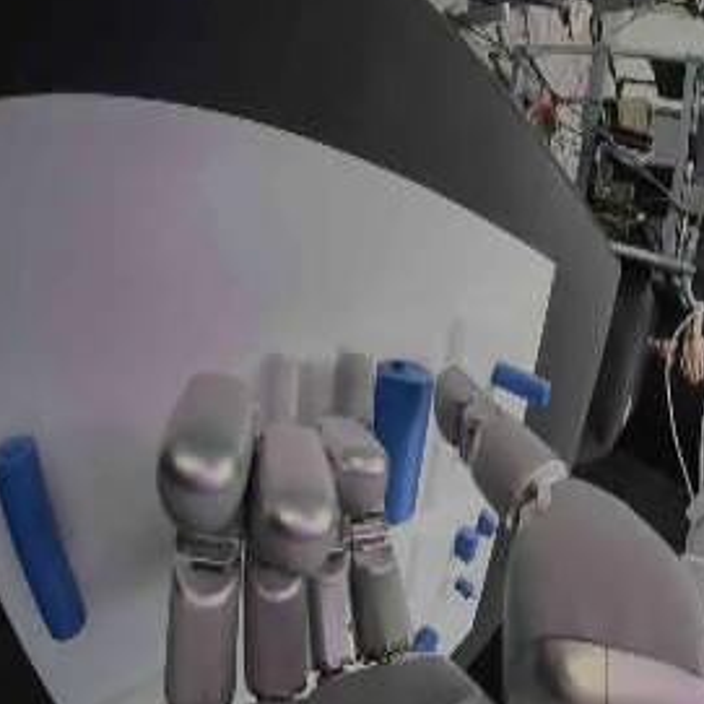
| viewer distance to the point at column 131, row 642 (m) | 0.103 |
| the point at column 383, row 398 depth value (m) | 0.145 |
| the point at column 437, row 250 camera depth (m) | 0.178 |
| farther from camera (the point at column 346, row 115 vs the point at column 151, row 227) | point at column 346, row 115 |
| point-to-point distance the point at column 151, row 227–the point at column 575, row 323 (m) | 0.440 |
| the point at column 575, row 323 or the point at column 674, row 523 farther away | point at column 674, row 523 |
